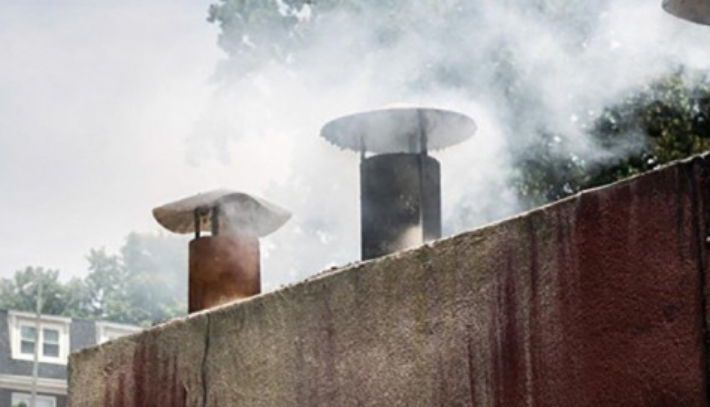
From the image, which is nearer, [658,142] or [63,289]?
[658,142]

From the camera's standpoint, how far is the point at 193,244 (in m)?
6.37

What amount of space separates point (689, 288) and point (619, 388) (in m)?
0.35

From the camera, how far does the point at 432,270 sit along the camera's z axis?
4173 mm

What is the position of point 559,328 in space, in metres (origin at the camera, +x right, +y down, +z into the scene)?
(0.57, 0.35, 3.66)

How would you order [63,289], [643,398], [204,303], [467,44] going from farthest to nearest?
[63,289] → [467,44] → [204,303] → [643,398]

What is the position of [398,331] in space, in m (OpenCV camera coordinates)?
(0.14, 0.42, 4.28)

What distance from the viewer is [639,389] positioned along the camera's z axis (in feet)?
11.1

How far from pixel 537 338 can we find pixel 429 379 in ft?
1.71

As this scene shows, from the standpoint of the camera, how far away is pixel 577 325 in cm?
360

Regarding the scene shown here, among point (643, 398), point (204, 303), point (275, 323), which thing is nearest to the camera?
point (643, 398)

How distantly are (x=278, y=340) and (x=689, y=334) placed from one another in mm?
1961

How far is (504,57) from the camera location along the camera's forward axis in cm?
1180

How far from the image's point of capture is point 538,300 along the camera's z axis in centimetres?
374

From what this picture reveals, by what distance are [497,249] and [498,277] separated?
87 millimetres

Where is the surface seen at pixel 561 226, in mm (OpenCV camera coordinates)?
(583, 66, 3699)

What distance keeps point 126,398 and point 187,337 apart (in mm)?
599

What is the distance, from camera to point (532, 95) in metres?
11.8

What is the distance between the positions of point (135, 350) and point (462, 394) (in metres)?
2.22

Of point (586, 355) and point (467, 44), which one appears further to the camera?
point (467, 44)

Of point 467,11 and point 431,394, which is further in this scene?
point 467,11

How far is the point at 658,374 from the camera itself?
335 centimetres

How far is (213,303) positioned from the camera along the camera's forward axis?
613 centimetres
